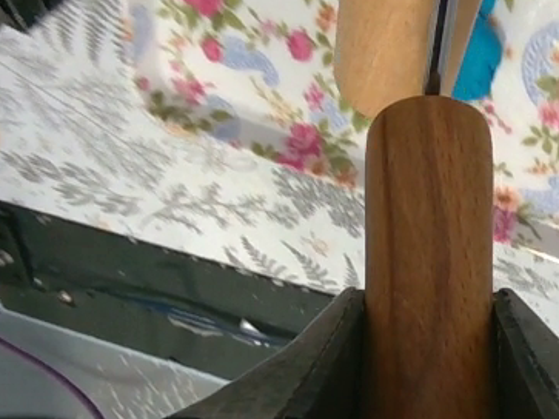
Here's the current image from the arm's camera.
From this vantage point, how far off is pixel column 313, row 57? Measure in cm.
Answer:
34.5 centimeters
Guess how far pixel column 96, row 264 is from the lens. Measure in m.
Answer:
0.539 meters
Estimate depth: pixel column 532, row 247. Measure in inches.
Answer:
13.2 inches
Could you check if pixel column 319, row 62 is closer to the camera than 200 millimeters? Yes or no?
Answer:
No
